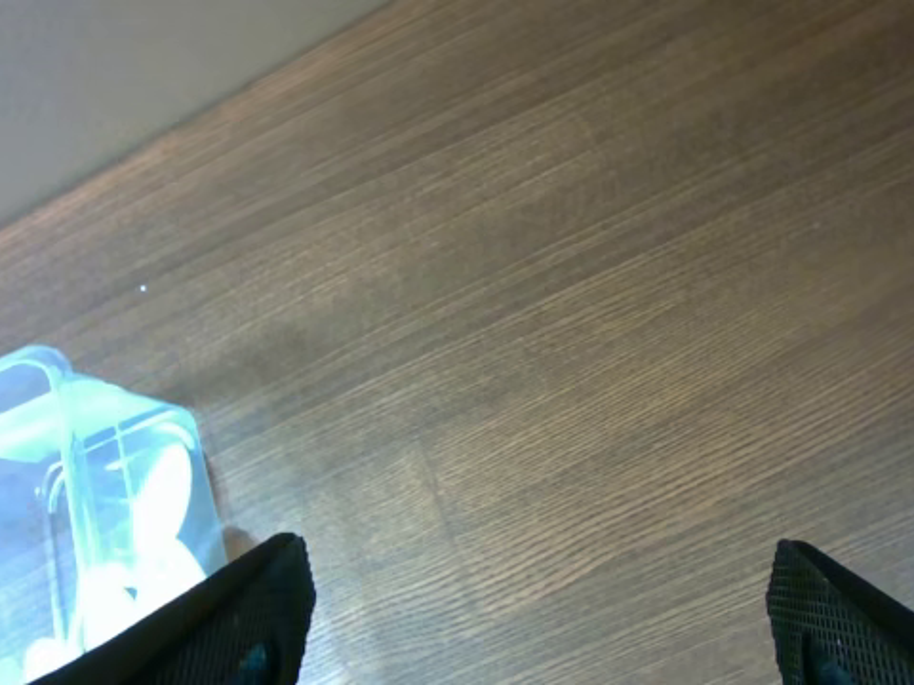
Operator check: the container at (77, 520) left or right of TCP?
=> Left
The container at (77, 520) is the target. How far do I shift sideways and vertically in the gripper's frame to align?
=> 7.6in left, 4.0in down
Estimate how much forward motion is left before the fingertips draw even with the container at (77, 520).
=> 5.0in
